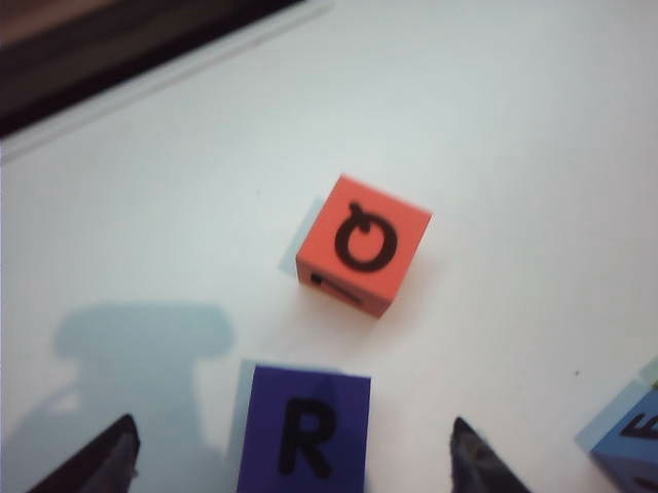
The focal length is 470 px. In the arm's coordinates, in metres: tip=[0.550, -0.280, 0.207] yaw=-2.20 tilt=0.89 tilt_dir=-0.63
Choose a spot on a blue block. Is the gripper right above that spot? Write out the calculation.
Blue block: at (306, 418)
Spot straight below the gripper: (312, 435)
Offset right in the image: about -0.002 m
Offset up in the image: about 0.006 m
Image right, in the arm's axes = (cos(yaw), sin(yaw)) = (cos(-2.20), sin(-2.20)) = (-0.589, -0.808)
Image up, in the arm's axes = (-sin(yaw), cos(yaw)) = (0.808, -0.589)
Move = offset right * image right + offset up * image up = -0.002 * (-0.589, -0.808) + 0.006 * (0.808, -0.589) = (0.006, -0.002) m
Target = tip + move = (0.550, -0.280) + (0.006, -0.002) = (0.556, -0.282) m
Distance to move = sqrt(0.006^2 + (-0.002)^2) = 0.006 m
Lined up (within 0.02 m)? 0.006 < 0.02, so yes
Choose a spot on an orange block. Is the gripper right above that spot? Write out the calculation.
Orange block: at (355, 256)
Spot straight below the gripper: (312, 435)
Offset right in the image: about 0.017 m
Offset up in the image: about 0.078 m
Image right, in the arm's axes = (cos(yaw), sin(yaw)) = (cos(-2.20), sin(-2.20)) = (-0.589, -0.808)
Image up, in the arm's axes = (-sin(yaw), cos(yaw)) = (0.808, -0.589)
Move = offset right * image right + offset up * image up = 0.017 * (-0.589, -0.808) + 0.078 * (0.808, -0.589) = (0.053, -0.060) m
Target = tip + move = (0.550, -0.280) + (0.053, -0.060) = (0.603, -0.340) m
Distance to move = sqrt(0.053^2 + (-0.060)^2) = 0.080 m
Lined up (within 0.02 m)? 0.080 >= 0.02, so no
